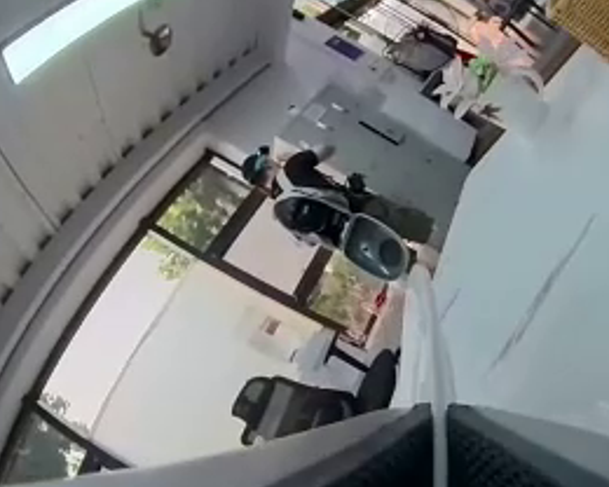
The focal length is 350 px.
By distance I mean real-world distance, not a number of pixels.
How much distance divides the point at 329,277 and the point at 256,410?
1.461m

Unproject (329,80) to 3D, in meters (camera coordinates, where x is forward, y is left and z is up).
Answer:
(3.720, -0.188, 1.760)

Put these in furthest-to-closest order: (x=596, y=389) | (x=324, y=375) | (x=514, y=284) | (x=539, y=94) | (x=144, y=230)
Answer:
(x=144, y=230) > (x=324, y=375) > (x=539, y=94) > (x=514, y=284) > (x=596, y=389)

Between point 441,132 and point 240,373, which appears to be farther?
point 441,132

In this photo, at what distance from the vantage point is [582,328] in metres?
0.165

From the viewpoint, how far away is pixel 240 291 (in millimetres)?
3128

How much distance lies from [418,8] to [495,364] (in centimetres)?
548.9

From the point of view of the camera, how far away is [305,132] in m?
3.144

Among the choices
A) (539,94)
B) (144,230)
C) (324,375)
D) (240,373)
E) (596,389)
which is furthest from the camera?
(144,230)

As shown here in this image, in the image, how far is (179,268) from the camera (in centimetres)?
319.7

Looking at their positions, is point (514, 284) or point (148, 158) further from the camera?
point (148, 158)

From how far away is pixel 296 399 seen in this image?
2.127 metres

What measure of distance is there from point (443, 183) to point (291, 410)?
2309 millimetres

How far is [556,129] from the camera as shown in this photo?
0.337 metres

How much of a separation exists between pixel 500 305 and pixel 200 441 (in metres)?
2.898

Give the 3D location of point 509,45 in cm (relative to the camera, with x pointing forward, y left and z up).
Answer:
(36.3, -24.3, 26.2)

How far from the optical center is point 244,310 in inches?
120.46

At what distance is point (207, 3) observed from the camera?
279.5cm

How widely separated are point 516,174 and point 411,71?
4.162 meters

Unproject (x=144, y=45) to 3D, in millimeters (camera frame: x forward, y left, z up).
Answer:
(2553, 1281, 1421)

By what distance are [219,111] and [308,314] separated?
2119mm

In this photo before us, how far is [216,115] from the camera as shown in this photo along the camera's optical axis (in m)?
3.482

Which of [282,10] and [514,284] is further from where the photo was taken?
[282,10]
